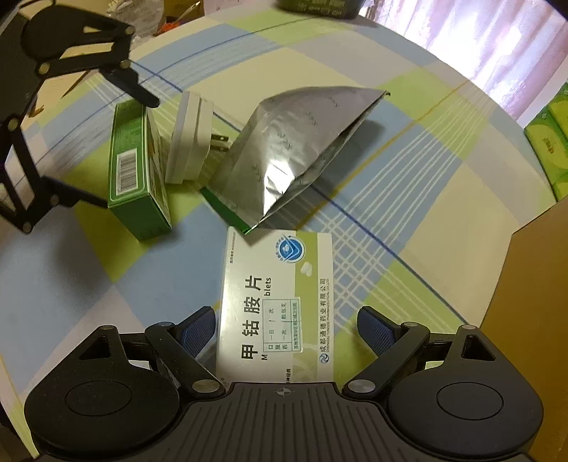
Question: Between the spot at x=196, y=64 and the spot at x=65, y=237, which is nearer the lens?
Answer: the spot at x=65, y=237

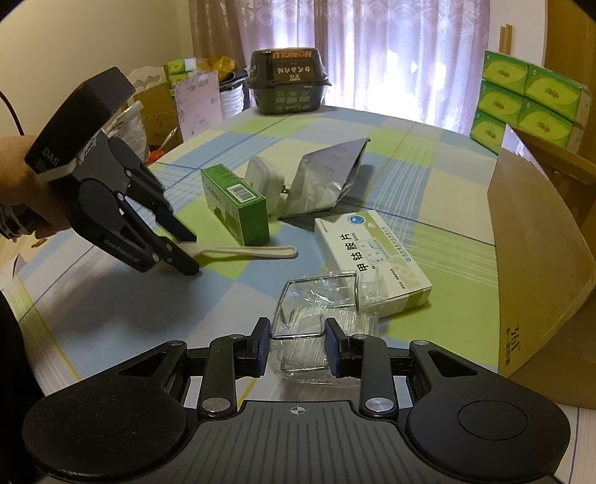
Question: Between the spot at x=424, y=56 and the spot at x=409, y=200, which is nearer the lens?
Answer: the spot at x=409, y=200

